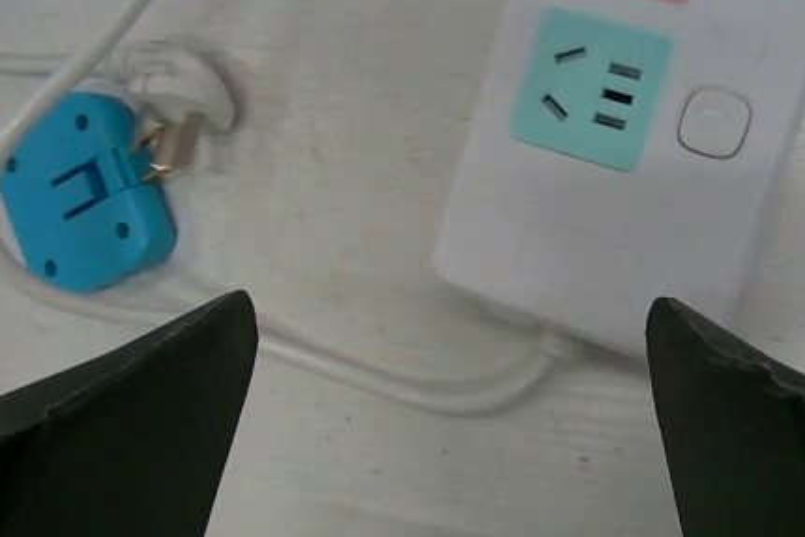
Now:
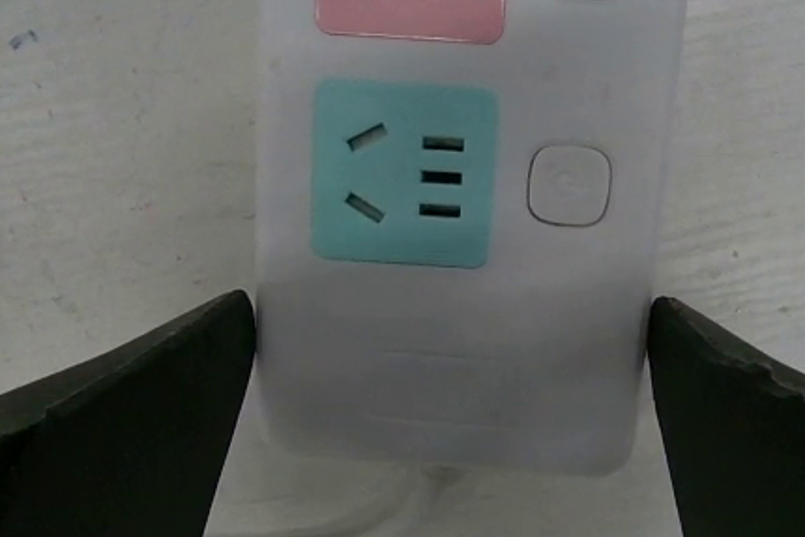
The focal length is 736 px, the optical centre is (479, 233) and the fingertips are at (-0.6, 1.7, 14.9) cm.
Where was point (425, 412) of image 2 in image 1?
[559, 275]
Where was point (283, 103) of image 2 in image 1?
[518, 20]
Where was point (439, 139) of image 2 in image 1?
[622, 67]
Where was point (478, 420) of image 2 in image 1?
[597, 291]
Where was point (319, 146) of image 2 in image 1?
[534, 55]
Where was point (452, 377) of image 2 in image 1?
[585, 252]
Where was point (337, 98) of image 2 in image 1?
[557, 23]
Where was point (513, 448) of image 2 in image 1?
[619, 322]
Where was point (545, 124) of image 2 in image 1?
[706, 72]
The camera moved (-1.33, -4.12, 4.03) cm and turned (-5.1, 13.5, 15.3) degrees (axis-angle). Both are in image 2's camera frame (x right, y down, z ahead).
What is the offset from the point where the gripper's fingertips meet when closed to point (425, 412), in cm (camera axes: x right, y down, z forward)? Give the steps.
In image 1: (559, 275)
Lens distortion: small
Corrected for the turn = (559, 275) rotated by (5.1, -13.5, -15.3) degrees = (386, 210)
Disparity in y = 210 − 412 = -202 px
Pixels from centre = 210 − 233 = -23 px
Depth = (focal length × move down − pixels from centre × move ahead) / disparity = (736 × (-4.12) − (-23) × 4.03) / (-202) = (-3032.32 − (-92.69)) / (-202) = -2939.63 / (-202) = 14.6 cm
Right of the camera = (x − centre x) × depth / focal length = (425 − 479) × 14.6 / 736 = -1.1 cm
Down from the camera = (y − centre y) × depth / focal length = (412 − 233) × 14.6 / 736 = 3.6 cm
Offset = (right, down, depth) − fingertips = (-1.1, 3.6, 14.6) − (-0.6, 1.7, 14.9) = (-0.5, 1.9, -0.3) cm
Between the fingers? yes
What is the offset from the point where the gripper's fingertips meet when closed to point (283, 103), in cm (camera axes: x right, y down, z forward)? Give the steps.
In image 1: (518, 20)
Lens distortion: small
Corrected for the turn = (518, 20) rotated by (5.1, -13.5, -15.3) degrees = (273, -38)
Disparity in y = -38 − 103 = -141 px
Pixels from centre = -38 − 233 = -271 px
Depth = (focal length × move down − pixels from centre × move ahead) / disparity = (736 × (-4.12) − (-271) × 4.03) / (-141) = (-3032.32 − (-1092.13)) / (-141) = -1940.19 / (-141) = 13.8 cm
Right of the camera = (x − centre x) × depth / focal length = (283 − 479) × 13.8 / 736 = -3.7 cm
Down from the camera = (y − centre y) × depth / focal length = (103 − 233) × 13.8 / 736 = -2.4 cm
Offset = (right, down, depth) − fingertips = (-3.7, -2.4, 13.8) − (-0.6, 1.7, 14.9) = (-3.1, -4.1, -1.1) cm
Between the fingers? no
